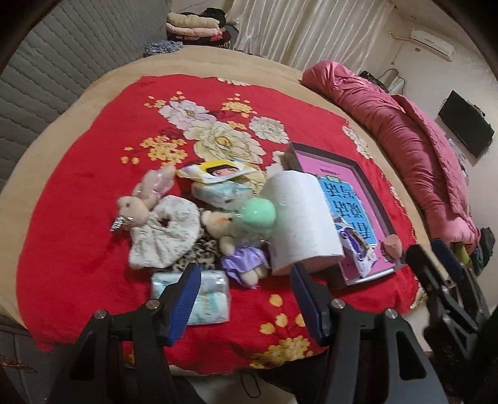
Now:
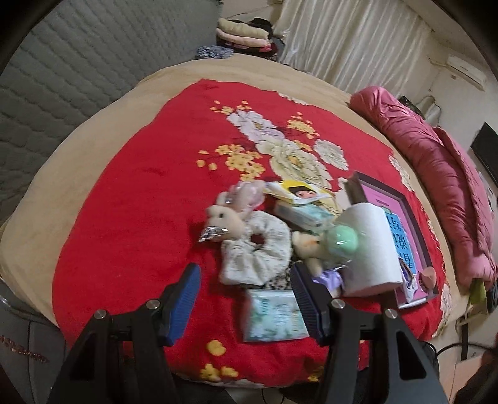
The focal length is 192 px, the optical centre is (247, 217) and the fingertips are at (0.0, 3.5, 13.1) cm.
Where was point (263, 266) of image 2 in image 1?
[163, 248]
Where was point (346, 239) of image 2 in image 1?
[252, 211]
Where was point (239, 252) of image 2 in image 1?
[142, 237]
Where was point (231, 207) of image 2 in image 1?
[137, 196]
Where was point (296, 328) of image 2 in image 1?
[208, 311]
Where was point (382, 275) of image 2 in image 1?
[307, 249]
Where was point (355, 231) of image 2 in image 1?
[272, 203]
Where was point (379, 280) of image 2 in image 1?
[304, 255]
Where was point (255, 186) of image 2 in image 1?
[161, 172]
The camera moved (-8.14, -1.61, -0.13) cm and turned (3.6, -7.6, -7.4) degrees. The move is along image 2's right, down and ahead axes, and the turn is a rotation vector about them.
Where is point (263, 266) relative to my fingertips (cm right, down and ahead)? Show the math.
In image 1: (163, 248)
Lens distortion: too large to triangulate
Depth: about 18.7 cm
Right of the camera = (x - centre x) * depth / focal length = (263 - 247) * 18.7 / 192 = 1.6 cm
Down from the camera = (y - centre y) * depth / focal length = (266 - 217) * 18.7 / 192 = 4.8 cm
Offset = (right, down, depth) - fingertips = (1.6, 4.8, 18.7) - (0.0, 3.5, 13.1) = (1.6, 1.3, 5.6) cm
If I closed now, would that point be between the fingertips? no
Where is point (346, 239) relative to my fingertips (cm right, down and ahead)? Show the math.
In image 1: (252, 211)
Lens distortion: too large to triangulate
Depth: about 20.1 cm
Right of the camera: about 11.6 cm
Down from the camera: about 2.6 cm
Offset = (right, down, depth) - fingertips = (11.6, 2.6, 20.1) - (0.0, 3.5, 13.1) = (11.6, -0.9, 7.0) cm
If I closed now, would that point be between the fingertips? no
